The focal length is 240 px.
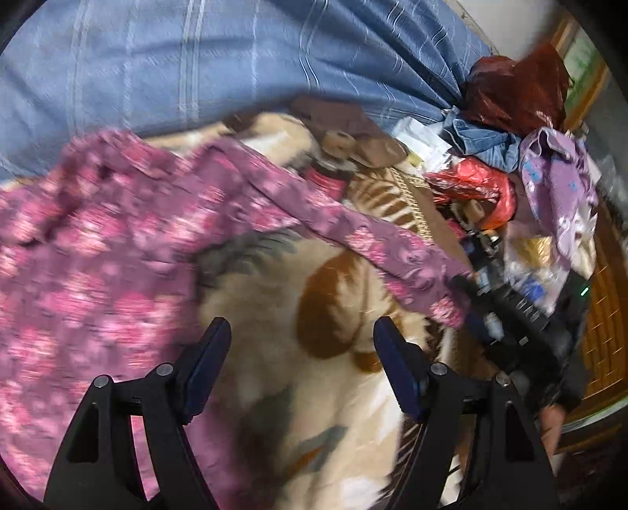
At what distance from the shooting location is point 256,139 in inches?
10.69

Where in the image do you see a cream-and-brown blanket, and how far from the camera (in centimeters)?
(282, 282), 21.5 centimeters

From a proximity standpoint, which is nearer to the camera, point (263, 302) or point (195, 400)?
point (195, 400)

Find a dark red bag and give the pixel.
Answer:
(514, 86)

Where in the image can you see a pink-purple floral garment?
[98,243]

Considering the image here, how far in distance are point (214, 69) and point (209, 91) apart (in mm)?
30

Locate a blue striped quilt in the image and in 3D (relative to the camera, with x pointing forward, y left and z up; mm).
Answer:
(235, 59), at (215, 82, 243)

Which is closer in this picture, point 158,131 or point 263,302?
point 263,302

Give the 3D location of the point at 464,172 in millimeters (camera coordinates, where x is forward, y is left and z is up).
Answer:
(324, -275, 142)

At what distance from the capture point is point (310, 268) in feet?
0.762

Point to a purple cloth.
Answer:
(557, 184)

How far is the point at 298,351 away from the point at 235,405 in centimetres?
6.9

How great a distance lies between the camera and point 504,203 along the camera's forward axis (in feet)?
1.026

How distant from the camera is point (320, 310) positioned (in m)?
0.208

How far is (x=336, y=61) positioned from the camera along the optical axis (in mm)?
273

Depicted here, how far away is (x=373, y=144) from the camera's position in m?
0.286

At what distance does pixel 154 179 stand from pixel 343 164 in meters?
0.216

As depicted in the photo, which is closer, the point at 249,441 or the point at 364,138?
the point at 249,441

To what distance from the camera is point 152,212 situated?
17.2 cm

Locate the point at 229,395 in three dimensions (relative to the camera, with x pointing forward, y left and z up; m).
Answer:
(0.155, 0.055, -0.105)

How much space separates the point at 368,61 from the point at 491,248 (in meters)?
0.379

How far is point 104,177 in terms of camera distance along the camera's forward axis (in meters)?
0.184

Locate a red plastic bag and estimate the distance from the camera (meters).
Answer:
(475, 184), 0.319 meters
